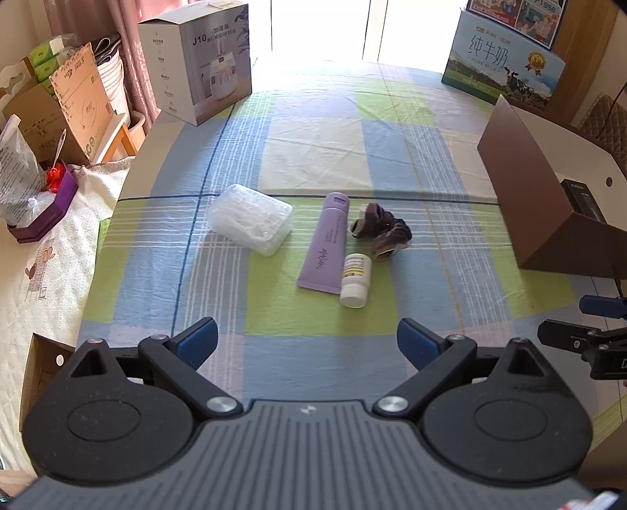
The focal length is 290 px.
Query: Please report the distance between the lens and the spot at (67, 253). A rough figure will do.
Result: Around 0.60 metres.
Query: What's the distance to the spot at (324, 103) from the camera position? A rough figure will do.
Result: It's roughly 0.47 metres from the lens.
Query: Depth to the spot at (242, 198), please. A rough figure will do.
Result: Roughly 0.32 metres.
